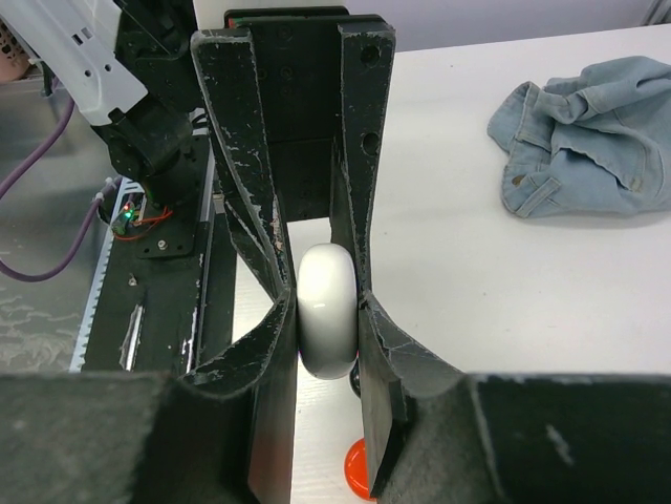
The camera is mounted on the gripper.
<question>In this picture, how far from the camera is the spot at pixel (24, 369) (millimetres)? Use a full sentence.</question>
<answer>The distance between the lens and the spot at pixel (24, 369) is 418 millimeters.</answer>
<question>Give me the depth of the spot at pixel (46, 210). Measure in millimetres. Use a full sentence.</question>
<answer>The camera sees the spot at pixel (46, 210) at a depth of 533 millimeters.</answer>
<question>What's the distance to the spot at pixel (207, 302) from the camera position (millimetres)? Use a full sentence.</question>
<answer>In camera coordinates, the spot at pixel (207, 302) has a depth of 450 millimeters.</answer>
<question>Find the depth of the spot at pixel (152, 55). Measure in millimetres. Use a full sentence.</question>
<answer>The spot at pixel (152, 55) appears at a camera distance of 254 millimeters.</answer>
